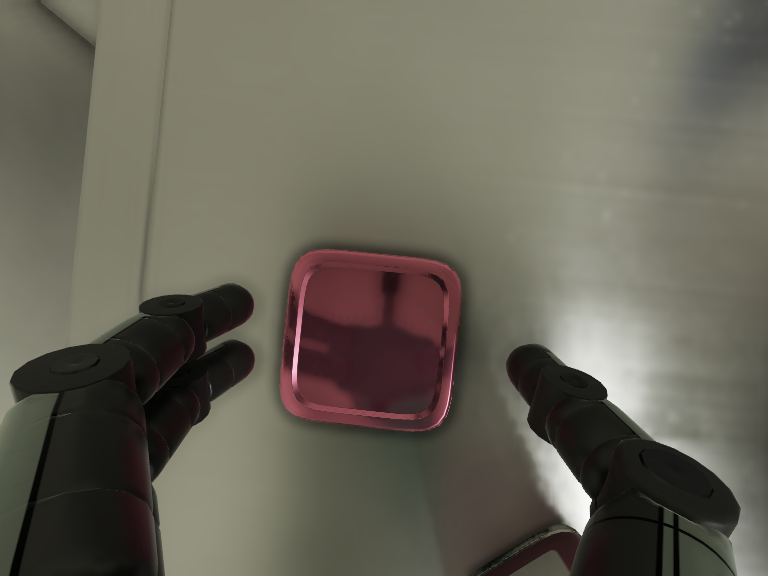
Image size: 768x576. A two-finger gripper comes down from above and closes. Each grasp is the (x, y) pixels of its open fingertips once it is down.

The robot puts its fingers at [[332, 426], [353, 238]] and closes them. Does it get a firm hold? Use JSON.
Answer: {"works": true}

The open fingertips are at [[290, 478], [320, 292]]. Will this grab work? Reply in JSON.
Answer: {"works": false, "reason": "finger_hits_object"}

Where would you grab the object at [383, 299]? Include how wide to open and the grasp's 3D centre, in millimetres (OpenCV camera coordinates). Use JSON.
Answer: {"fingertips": [[278, 325], [466, 346]], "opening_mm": 90, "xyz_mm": [-6, 23, 158]}

